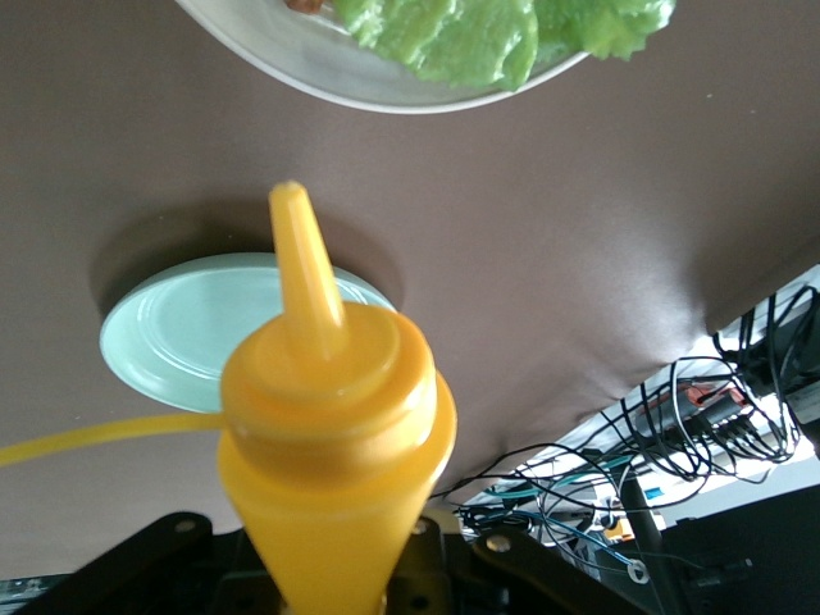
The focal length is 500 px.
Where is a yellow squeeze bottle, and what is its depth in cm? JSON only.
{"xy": [337, 441], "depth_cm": 8.6}
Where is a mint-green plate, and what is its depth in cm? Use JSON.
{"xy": [169, 338], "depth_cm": 34.3}
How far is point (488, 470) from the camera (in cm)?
75.0
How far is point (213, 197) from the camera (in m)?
0.258
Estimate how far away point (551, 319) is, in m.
0.415
